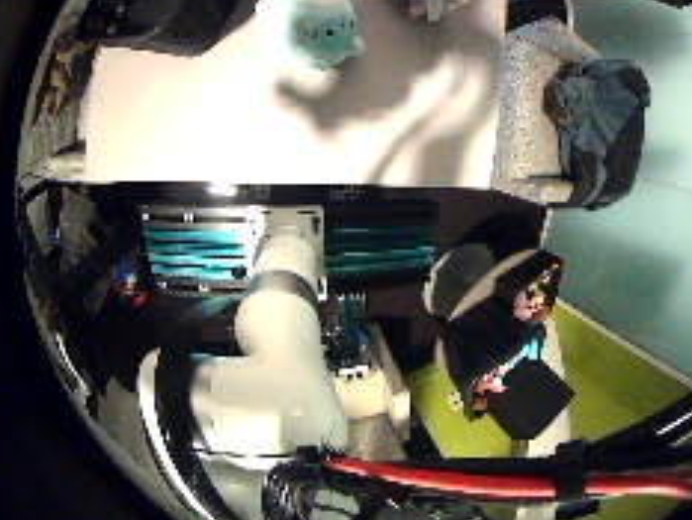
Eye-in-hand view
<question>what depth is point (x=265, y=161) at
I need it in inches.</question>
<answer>Depth: 11.8 inches.</answer>
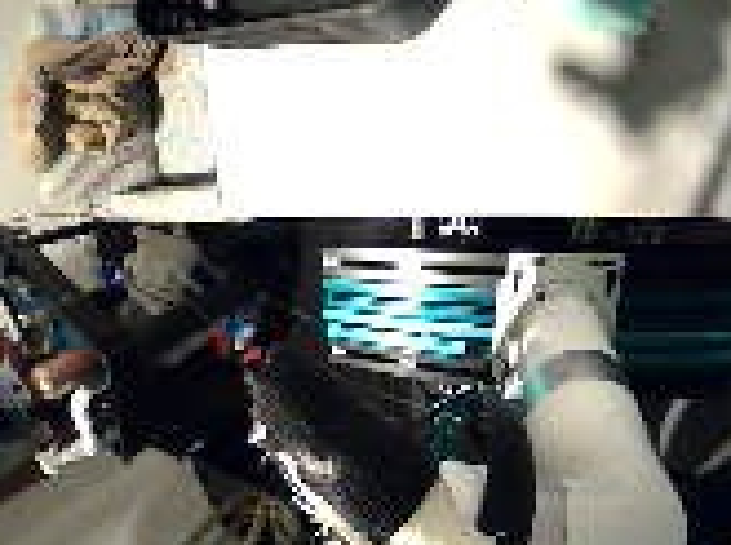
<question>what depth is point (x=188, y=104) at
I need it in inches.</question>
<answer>Depth: 30.1 inches.</answer>
